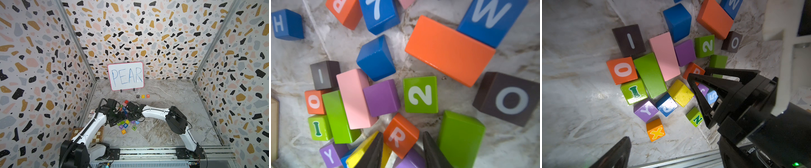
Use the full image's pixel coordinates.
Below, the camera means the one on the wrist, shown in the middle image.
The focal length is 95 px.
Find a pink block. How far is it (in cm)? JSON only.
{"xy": [355, 98], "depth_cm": 10.1}
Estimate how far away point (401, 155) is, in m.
0.093
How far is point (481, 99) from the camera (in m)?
0.073
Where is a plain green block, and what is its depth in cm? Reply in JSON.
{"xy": [460, 139], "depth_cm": 7.7}
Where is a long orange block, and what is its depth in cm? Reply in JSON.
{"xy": [450, 50], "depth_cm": 7.2}
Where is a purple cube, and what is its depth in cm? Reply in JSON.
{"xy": [381, 97], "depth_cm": 9.2}
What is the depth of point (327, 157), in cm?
12.4
